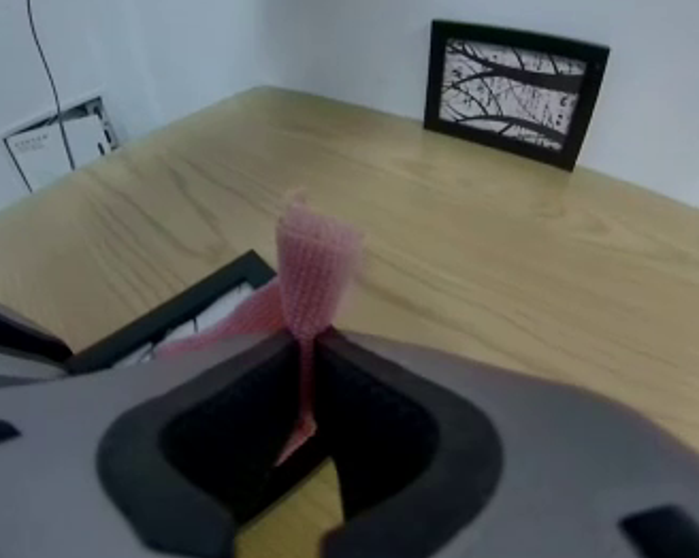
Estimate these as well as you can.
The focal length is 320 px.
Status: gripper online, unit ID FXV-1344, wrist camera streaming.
Operator: between the spot at pixel (94, 96) and the spot at pixel (563, 292) which is further from camera
Robot: spot at pixel (94, 96)
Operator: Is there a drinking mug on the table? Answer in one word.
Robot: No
Operator: How much more remote from the camera is the spot at pixel (75, 290) than the pink cloth at (318, 252) in centimetres?
Robot: 6.8
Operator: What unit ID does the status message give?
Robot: The unit ID is FXV-1344.
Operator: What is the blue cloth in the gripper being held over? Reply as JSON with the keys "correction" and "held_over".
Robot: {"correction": "the cloth is pink, not blue", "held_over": "a black-framed picture lying on the table"}
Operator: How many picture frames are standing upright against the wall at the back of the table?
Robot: Just one
